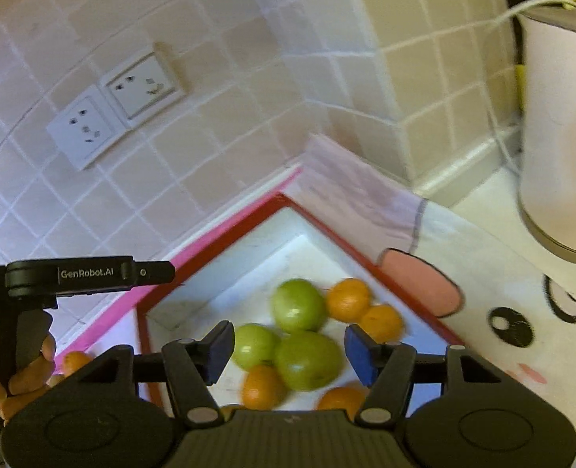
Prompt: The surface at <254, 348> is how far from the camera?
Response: around 235 millimeters

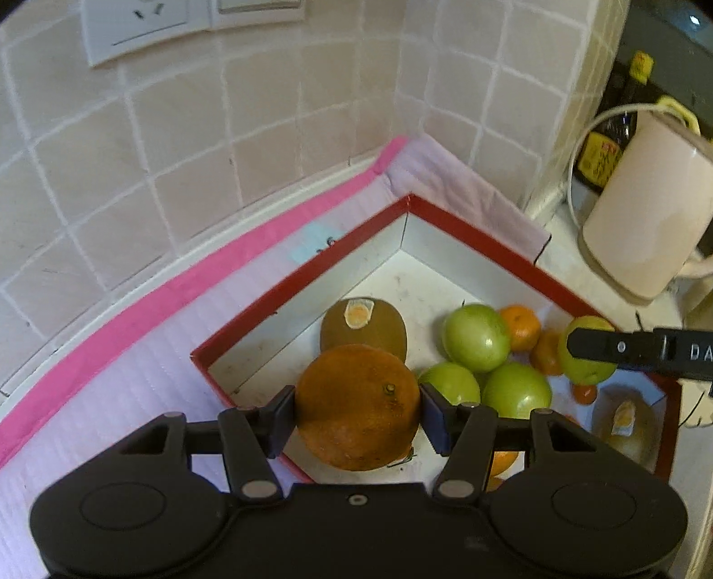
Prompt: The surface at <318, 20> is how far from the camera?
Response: around 227 millimeters

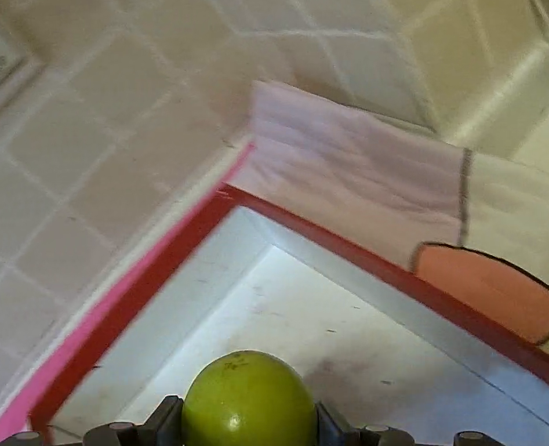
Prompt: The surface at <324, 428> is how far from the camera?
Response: around 115 millimeters

